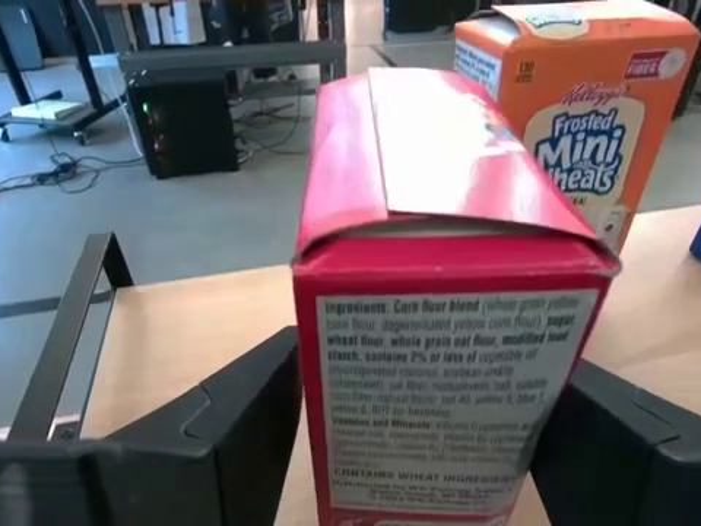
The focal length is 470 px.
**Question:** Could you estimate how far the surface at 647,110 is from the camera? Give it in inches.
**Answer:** 6.6

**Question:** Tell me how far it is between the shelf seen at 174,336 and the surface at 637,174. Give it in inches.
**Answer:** 8.2

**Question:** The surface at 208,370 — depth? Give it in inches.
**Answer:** 7.8

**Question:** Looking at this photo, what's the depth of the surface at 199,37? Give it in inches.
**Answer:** 112.5

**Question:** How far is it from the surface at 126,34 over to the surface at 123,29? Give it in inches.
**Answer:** 0.9

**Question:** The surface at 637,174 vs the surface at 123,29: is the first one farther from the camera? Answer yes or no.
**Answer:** No.

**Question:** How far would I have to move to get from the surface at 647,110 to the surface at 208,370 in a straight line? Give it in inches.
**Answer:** 7.8

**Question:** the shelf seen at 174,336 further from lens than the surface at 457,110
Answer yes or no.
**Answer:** Yes.

